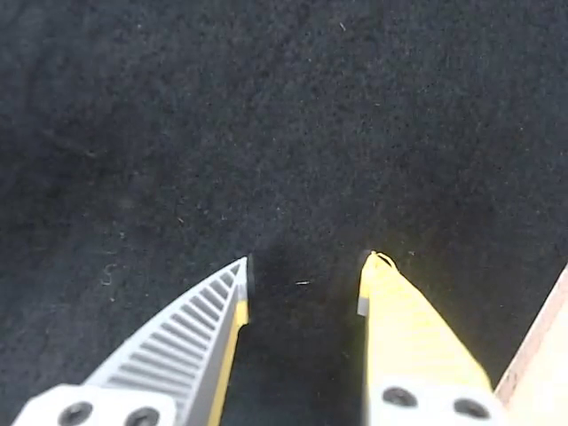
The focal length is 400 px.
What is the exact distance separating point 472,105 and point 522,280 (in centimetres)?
7.0

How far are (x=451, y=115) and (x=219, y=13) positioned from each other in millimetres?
91

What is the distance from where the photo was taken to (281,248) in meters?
0.140

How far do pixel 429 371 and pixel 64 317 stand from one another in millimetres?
107

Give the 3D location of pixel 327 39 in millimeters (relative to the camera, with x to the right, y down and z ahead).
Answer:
(19, -60, 144)

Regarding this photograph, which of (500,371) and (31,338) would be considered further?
(500,371)

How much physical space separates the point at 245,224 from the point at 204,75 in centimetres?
5.2

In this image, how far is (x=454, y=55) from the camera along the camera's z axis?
0.500 feet

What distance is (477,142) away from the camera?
153 millimetres

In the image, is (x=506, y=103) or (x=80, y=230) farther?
(x=506, y=103)

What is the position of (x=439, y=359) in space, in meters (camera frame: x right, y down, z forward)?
(0.035, 0.032, 0.086)

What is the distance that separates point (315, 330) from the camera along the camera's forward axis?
141mm

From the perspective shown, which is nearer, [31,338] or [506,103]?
[31,338]

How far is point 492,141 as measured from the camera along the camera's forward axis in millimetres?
154

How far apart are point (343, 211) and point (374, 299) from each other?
0.136ft

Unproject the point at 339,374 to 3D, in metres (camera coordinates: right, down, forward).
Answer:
(0.023, 0.059, 0.142)

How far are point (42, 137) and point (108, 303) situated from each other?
0.186 ft

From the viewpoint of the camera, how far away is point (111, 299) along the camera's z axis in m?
0.129

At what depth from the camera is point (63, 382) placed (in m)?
0.126

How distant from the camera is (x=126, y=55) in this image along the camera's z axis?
0.132 metres

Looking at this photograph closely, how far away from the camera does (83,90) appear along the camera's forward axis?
13.0 centimetres
